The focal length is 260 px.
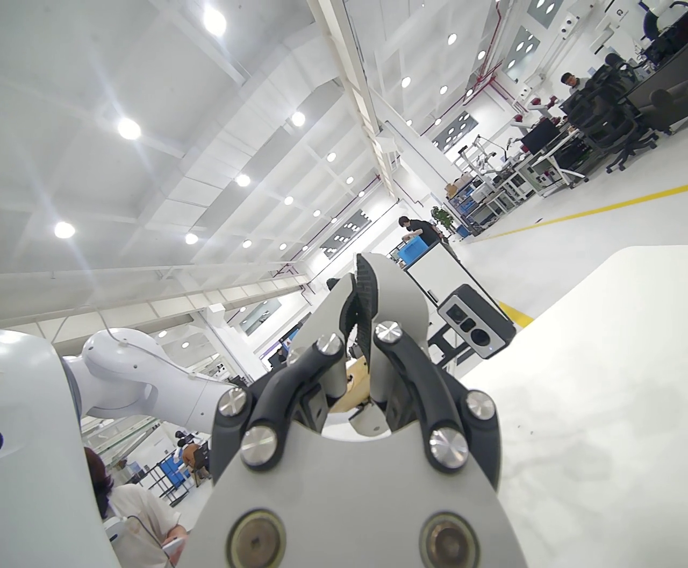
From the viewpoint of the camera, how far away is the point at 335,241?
6495 mm

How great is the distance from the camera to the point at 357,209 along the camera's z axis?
6.491 meters

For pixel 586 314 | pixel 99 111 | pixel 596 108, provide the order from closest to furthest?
pixel 586 314 → pixel 99 111 → pixel 596 108

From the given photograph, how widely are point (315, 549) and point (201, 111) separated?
3736 millimetres

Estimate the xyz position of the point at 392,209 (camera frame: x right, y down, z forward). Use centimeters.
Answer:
(115.3, -151.5, 635.4)

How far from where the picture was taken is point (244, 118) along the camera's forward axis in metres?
3.040

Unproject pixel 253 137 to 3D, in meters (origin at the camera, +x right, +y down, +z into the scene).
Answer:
(-1.231, -1.767, 3.341)

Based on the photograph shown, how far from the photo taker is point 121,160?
8.671 feet

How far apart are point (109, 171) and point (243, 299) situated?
388.2 centimetres

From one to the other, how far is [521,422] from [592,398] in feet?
0.304

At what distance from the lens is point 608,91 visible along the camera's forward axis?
113.14 inches

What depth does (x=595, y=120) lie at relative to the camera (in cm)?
308.2

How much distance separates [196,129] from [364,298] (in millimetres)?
3759

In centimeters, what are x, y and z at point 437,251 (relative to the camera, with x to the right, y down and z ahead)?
(77.2, -16.5, 217.6)

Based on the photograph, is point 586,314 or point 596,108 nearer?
point 586,314

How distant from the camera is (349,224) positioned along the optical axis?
6.495 m

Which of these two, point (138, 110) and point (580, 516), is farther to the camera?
point (138, 110)

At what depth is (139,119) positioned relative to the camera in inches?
96.51

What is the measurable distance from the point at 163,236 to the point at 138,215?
0.473 meters

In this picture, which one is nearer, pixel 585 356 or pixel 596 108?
pixel 585 356

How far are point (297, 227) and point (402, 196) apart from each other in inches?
106.55

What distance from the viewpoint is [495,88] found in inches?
232.21

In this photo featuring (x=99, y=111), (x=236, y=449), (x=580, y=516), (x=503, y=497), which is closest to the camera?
(x=236, y=449)
